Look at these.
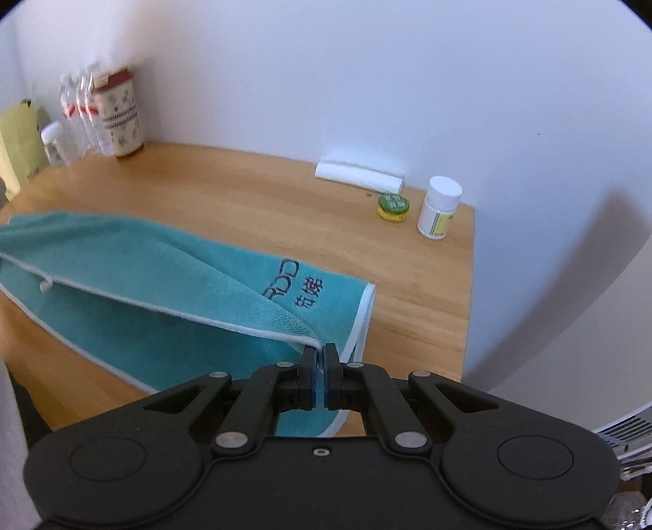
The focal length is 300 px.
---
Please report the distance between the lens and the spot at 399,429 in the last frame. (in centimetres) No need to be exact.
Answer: 6
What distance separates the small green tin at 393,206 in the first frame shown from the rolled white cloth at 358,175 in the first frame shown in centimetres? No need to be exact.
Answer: 7
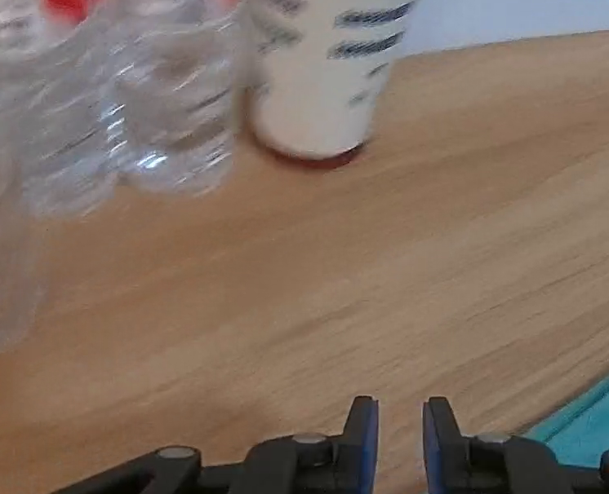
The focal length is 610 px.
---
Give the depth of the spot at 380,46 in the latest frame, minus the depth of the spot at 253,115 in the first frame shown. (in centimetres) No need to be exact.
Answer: -13
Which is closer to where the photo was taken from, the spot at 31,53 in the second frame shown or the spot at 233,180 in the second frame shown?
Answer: spot at 31,53 in the second frame shown
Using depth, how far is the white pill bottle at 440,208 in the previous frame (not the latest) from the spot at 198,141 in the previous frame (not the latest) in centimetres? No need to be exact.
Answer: 44
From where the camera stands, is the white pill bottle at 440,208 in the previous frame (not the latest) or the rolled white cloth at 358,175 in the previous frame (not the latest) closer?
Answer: white pill bottle
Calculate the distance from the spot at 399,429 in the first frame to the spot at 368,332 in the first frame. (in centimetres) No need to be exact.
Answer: 21
